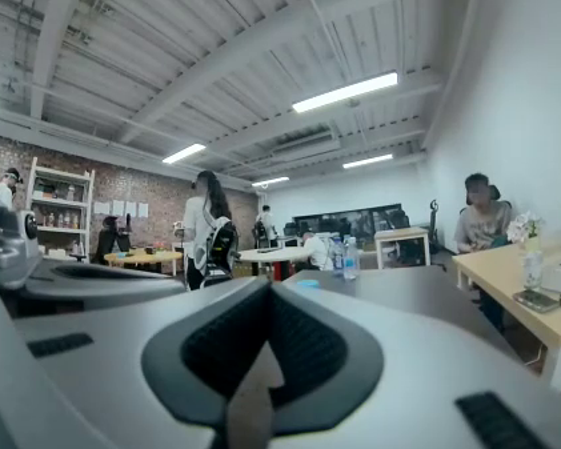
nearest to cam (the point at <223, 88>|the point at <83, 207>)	the point at <223, 88>
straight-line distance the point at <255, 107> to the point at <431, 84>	2.83 meters
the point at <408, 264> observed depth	4.10 meters
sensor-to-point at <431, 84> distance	2.09 meters
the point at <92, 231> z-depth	2.99 meters
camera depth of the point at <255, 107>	2.96 meters
